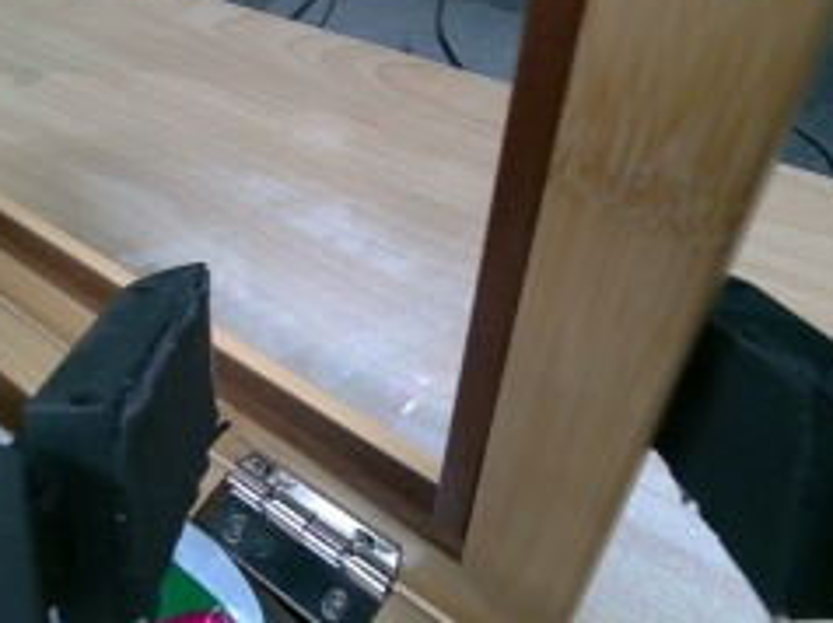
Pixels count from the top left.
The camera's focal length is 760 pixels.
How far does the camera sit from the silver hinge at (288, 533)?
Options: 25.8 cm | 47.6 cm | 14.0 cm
14.0 cm
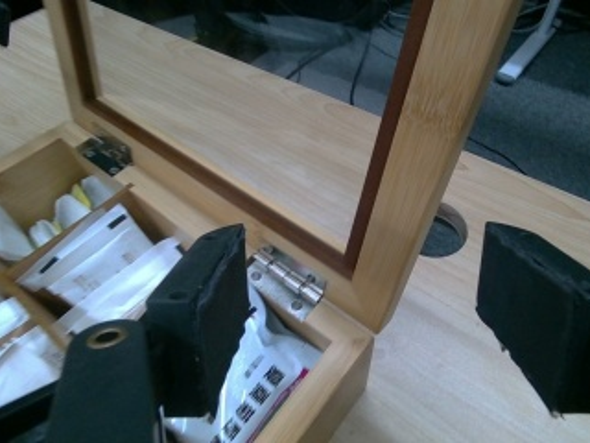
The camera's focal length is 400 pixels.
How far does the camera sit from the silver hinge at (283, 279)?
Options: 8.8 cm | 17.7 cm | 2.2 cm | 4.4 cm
17.7 cm
